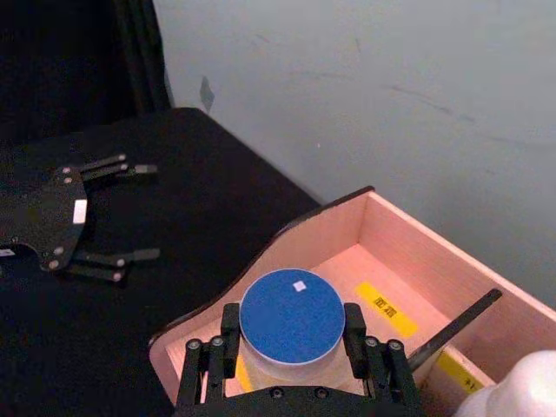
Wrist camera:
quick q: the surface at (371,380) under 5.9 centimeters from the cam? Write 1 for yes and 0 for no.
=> 0
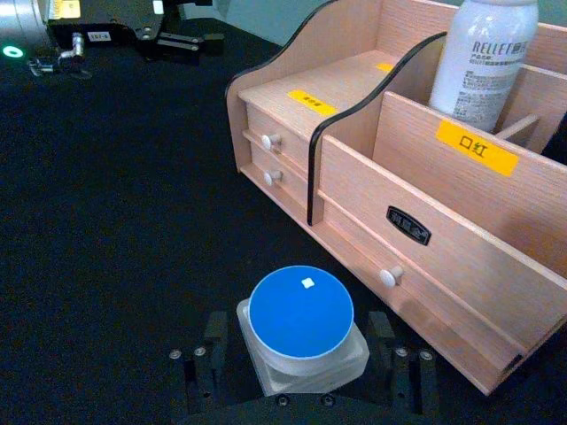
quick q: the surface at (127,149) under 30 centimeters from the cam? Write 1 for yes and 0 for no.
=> 0
